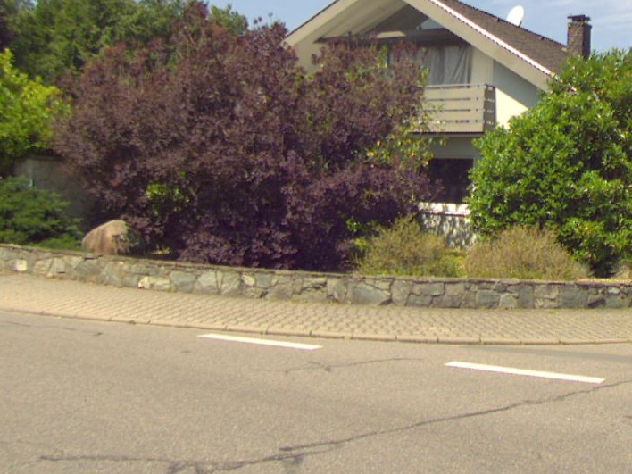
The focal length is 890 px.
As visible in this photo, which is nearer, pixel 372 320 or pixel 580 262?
pixel 372 320

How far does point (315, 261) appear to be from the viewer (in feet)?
48.4

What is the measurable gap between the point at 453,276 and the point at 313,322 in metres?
2.68

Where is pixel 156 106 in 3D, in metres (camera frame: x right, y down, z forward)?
(-2.47, -1.97, 14.12)

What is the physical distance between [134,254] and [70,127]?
2.67m

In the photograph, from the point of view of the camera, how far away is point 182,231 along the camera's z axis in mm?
15863

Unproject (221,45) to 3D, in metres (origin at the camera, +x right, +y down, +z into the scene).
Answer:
(-1.49, -2.97, 14.42)

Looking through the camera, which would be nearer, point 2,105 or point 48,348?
point 48,348

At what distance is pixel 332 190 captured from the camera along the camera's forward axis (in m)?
14.5

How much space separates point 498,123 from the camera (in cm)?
2188

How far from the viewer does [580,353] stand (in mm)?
9055

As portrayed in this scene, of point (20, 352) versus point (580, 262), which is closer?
point (20, 352)

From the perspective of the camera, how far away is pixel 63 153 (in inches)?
588

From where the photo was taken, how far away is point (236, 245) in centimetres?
1463

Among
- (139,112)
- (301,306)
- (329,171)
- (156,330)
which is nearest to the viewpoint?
(156,330)

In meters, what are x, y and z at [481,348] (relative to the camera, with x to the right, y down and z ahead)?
(1.77, 1.14, 9.33)

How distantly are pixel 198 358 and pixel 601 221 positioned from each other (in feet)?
36.6

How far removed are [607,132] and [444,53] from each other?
7.95 m

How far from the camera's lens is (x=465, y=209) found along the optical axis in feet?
74.3

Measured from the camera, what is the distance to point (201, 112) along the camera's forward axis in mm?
14026

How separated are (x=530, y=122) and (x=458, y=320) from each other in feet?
26.7

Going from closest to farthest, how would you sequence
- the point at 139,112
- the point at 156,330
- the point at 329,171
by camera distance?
the point at 156,330, the point at 139,112, the point at 329,171

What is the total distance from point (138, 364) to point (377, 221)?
25.8 ft
